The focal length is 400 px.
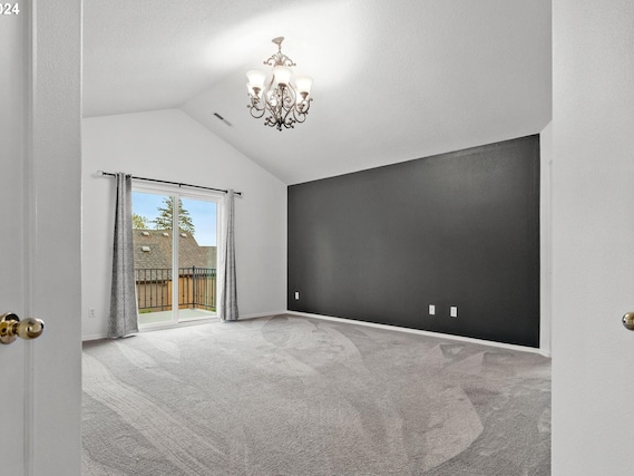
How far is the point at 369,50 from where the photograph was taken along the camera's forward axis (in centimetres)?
394

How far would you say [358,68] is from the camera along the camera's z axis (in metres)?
4.25

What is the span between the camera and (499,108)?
4.21 meters

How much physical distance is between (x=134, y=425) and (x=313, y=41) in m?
3.69

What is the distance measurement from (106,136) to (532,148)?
5.32m

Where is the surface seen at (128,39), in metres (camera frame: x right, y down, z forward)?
(-1.54, -1.63, 3.28)

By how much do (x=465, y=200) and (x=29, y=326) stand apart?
16.1 ft

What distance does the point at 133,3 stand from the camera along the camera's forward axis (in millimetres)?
2814

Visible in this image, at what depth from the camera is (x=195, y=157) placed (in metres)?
6.24

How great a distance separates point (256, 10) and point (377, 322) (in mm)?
4394

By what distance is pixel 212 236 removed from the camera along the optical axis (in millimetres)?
6590

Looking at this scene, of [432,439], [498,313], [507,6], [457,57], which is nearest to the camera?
[432,439]

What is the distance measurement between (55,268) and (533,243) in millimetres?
4585

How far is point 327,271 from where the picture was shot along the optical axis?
22.0 feet

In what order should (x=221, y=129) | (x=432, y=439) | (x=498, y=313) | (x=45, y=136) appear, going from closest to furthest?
(x=45, y=136)
(x=432, y=439)
(x=498, y=313)
(x=221, y=129)

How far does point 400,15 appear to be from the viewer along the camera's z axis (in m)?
3.45

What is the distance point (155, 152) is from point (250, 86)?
2.54 metres

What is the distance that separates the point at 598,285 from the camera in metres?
1.28

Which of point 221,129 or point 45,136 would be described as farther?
point 221,129

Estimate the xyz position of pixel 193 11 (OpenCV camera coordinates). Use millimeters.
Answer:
(-978, -1792, 3155)

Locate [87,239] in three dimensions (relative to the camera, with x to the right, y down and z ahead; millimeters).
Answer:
(-2940, 15, 5135)

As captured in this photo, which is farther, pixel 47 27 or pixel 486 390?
pixel 486 390

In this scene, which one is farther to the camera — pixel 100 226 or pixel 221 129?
pixel 221 129
